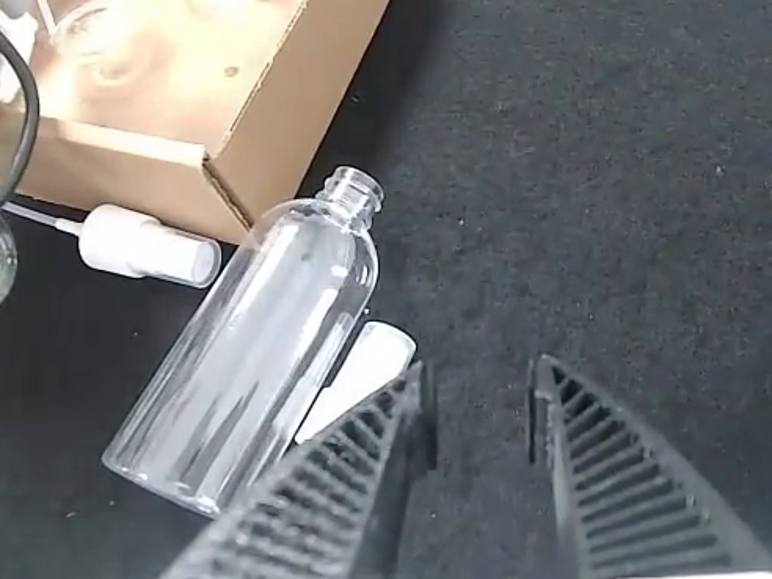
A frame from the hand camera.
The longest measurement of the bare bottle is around 4.0 in.
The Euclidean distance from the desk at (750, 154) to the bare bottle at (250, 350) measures 6.5 in.
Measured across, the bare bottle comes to 1.5 in.
